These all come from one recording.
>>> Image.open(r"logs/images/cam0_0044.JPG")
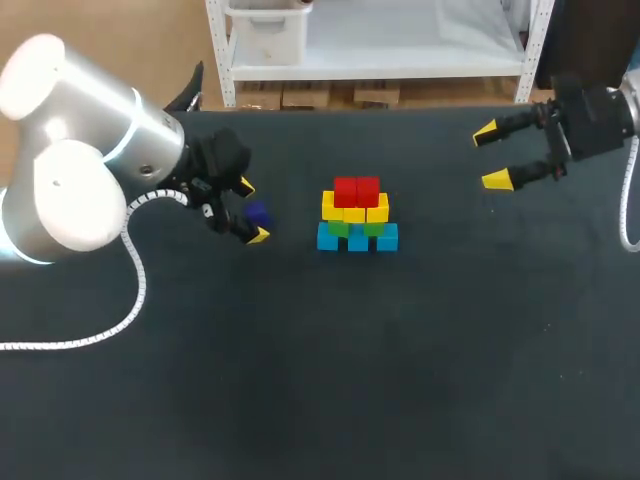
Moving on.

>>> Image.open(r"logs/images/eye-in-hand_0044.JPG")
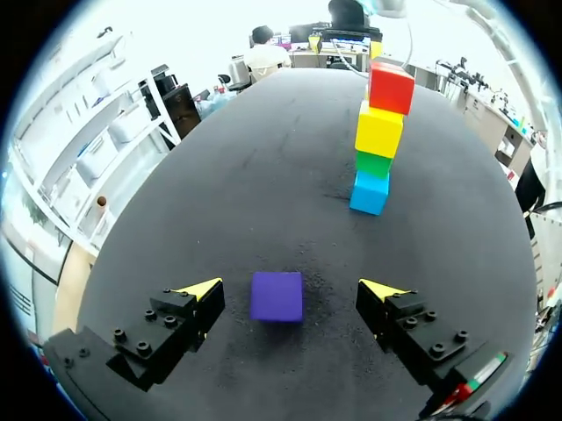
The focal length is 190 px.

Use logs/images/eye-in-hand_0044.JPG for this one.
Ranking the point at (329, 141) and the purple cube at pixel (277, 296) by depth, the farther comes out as the point at (329, 141).
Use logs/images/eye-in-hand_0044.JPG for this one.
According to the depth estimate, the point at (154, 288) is fourteen centimetres from the camera.
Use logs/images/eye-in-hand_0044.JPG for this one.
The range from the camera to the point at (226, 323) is twelve centimetres.
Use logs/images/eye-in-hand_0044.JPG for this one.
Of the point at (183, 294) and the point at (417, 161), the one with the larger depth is the point at (417, 161).
